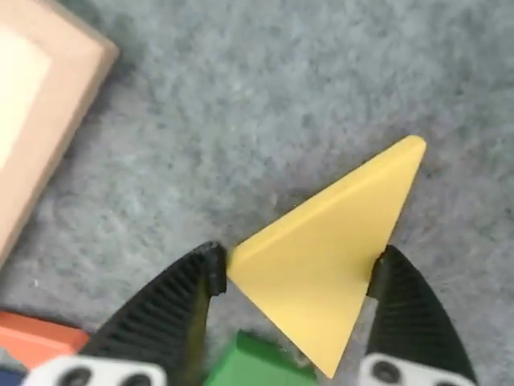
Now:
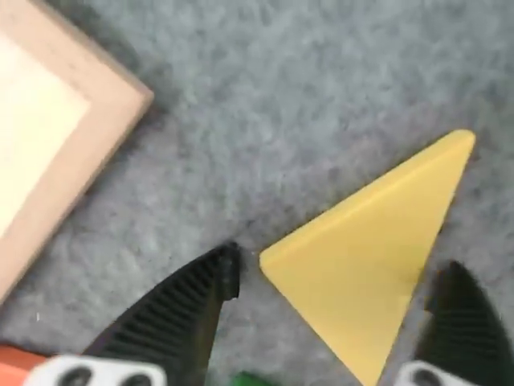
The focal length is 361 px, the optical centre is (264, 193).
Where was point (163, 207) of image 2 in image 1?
[141, 166]
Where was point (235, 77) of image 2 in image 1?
[198, 26]
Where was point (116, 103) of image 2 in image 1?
[78, 58]
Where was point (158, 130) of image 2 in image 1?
[127, 87]
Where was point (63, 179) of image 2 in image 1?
[37, 140]
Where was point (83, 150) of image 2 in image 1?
[53, 109]
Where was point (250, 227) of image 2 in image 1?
[229, 183]
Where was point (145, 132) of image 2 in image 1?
[115, 90]
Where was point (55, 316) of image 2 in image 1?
[51, 280]
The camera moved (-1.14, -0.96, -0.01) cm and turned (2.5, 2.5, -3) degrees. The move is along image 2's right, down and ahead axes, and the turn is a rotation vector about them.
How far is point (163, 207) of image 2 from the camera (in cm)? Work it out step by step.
In image 1: (141, 166)
Lens distortion: small
Without the rotation = (141, 166) rotated by (-2.5, -2.5, 3) degrees = (125, 175)
Shift in x = 125 − 163 = -38 px
Pixels from centre = 125 − 264 = -139 px
Depth = (focal length × move right − pixels from centre × move ahead) / shift = (361 × (-1.14) − (-139) × (-0.01)) / (-38) = (-411.54 − 1.39) / (-38) = -412.93 / (-38) = 10.9 cm
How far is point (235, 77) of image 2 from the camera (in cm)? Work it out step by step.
In image 1: (198, 26)
Lens distortion: small
Without the rotation = (198, 26) rotated by (-2.5, -2.5, 3) degrees = (191, 40)
Shift in x = 191 − 235 = -44 px
Pixels from centre = 191 − 264 = -73 px
Depth = (focal length × move right − pixels from centre × move ahead) / shift = (361 × (-1.14) − (-73) × (-0.01)) / (-44) = (-411.54 − 0.73) / (-44) = -412.27 / (-44) = 9.4 cm
